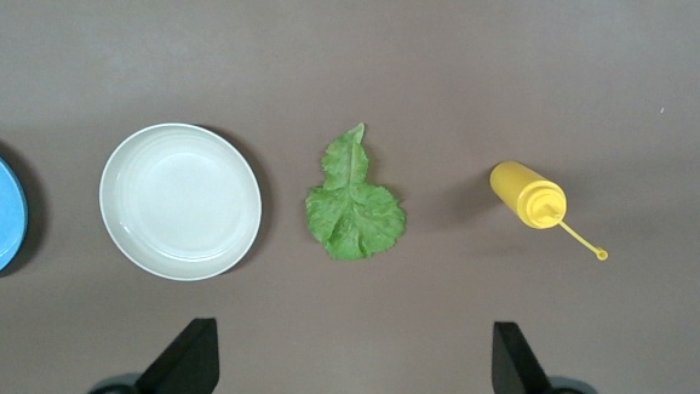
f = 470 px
Input: Starting at the yellow squeeze bottle at pixel <534, 197> in the picture, which direction, right or left, leads horizontally to the green lettuce leaf?
Output: left
Input: With only rightward moves allowed in the camera's view, which of the green lettuce leaf or the yellow squeeze bottle at pixel <534, 197> should be moved to close the gap between them?
Output: the green lettuce leaf
